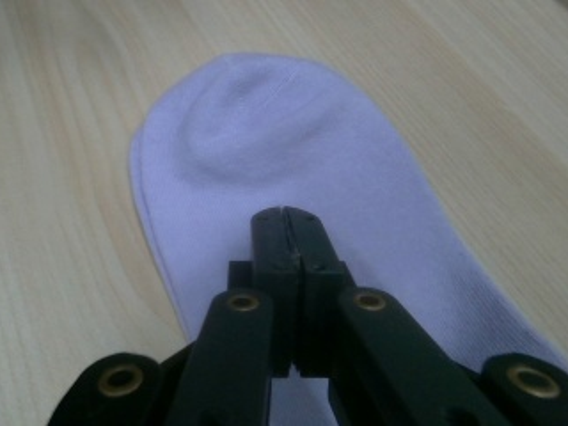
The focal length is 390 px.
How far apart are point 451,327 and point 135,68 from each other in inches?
5.25

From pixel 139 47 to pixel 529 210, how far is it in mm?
148

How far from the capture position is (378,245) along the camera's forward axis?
0.344 feet

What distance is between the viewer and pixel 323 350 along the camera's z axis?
71 millimetres

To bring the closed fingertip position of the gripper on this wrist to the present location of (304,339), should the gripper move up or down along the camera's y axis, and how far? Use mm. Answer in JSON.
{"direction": "down", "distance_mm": 17}

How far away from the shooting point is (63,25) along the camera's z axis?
0.145 meters

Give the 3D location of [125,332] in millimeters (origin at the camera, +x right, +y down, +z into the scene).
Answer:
(-45, 34, 105)

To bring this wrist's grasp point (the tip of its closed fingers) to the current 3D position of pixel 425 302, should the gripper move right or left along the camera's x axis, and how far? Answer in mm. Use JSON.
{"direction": "right", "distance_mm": 37}

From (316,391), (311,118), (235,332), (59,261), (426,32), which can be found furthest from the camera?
(426,32)

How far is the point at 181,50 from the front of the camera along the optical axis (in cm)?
14.5

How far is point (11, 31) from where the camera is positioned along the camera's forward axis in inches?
5.60

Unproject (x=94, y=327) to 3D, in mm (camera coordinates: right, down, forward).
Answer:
(-54, 33, 105)

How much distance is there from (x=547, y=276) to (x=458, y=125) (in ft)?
0.182

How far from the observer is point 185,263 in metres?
0.114

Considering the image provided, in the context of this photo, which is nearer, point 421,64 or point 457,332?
point 457,332

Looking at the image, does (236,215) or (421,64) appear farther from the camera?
(421,64)

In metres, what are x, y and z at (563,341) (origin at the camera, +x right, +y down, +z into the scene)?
(0.077, 0.036, 0.115)

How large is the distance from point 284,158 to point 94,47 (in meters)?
0.093

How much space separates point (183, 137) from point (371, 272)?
0.074 meters

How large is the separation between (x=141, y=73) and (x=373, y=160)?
90 millimetres

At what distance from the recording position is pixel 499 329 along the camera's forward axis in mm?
98

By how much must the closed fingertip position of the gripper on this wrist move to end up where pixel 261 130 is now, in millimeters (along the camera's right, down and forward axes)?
(-5, -32, 5)

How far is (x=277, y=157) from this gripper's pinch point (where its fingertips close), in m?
0.023

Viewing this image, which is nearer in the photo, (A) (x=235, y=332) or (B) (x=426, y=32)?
(A) (x=235, y=332)

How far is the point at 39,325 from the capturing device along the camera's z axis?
10.3 cm

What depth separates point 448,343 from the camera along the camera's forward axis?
96mm

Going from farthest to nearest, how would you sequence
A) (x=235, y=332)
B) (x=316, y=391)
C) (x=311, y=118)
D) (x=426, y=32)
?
(x=426, y=32) > (x=311, y=118) > (x=316, y=391) > (x=235, y=332)
